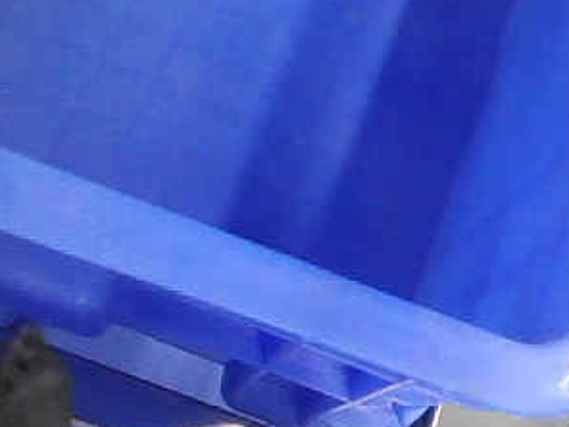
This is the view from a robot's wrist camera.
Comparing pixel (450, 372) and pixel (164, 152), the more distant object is pixel (164, 152).
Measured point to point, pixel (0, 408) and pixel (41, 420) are 8 millimetres apart.
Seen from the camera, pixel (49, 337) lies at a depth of 329 millimetres.
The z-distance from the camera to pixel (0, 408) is 87 millimetres.
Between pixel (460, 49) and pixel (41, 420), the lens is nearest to pixel (41, 420).
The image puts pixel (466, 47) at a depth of 402 millimetres.
